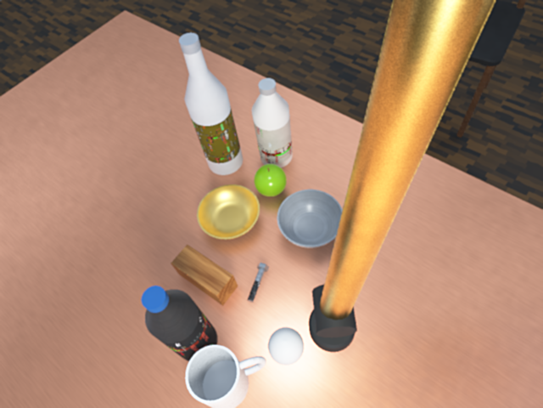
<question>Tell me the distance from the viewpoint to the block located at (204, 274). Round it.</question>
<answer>Approximately 68 centimeters</answer>
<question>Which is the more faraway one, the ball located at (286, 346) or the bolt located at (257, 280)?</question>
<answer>The bolt</answer>
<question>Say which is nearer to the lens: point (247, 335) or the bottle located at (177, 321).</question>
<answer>The bottle located at (177, 321)</answer>
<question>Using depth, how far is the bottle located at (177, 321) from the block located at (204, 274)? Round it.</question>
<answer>Approximately 16 centimeters</answer>
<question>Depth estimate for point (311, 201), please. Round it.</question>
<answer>Approximately 78 centimeters</answer>
